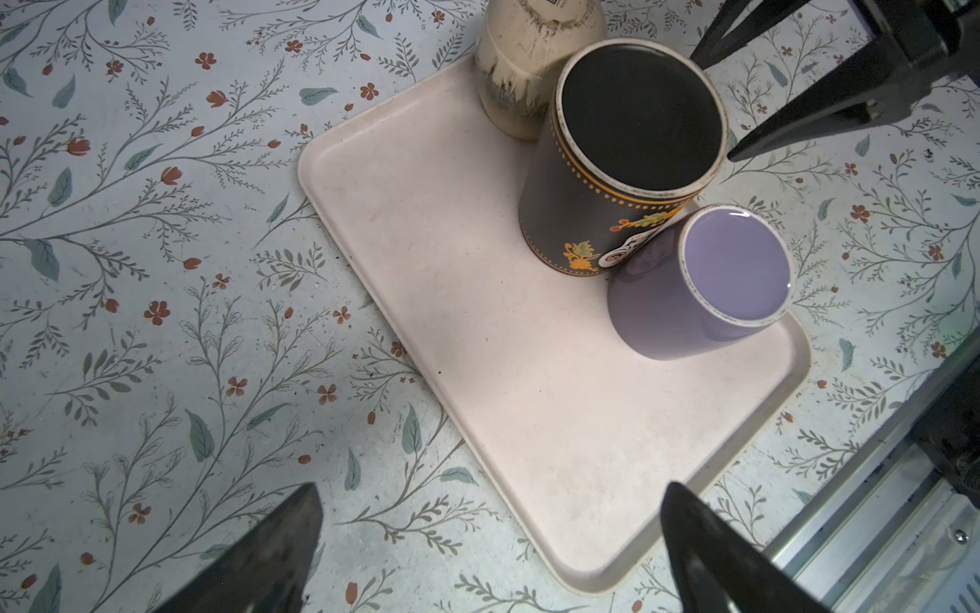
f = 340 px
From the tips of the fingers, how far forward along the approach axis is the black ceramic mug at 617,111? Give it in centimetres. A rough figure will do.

~16 centimetres.

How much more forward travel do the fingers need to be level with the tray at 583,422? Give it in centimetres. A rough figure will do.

~13 centimetres.

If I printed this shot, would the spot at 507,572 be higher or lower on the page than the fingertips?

Lower.

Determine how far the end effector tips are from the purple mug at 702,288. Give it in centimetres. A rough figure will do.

~17 centimetres.

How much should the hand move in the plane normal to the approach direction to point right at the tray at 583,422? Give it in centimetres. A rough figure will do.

Right: 7 centimetres / down: 10 centimetres.

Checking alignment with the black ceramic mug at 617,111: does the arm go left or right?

Right.

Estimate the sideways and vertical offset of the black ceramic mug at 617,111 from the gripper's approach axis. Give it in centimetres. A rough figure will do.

Right: 7 centimetres / up: 9 centimetres.

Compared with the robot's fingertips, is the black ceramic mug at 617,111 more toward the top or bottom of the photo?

Top.

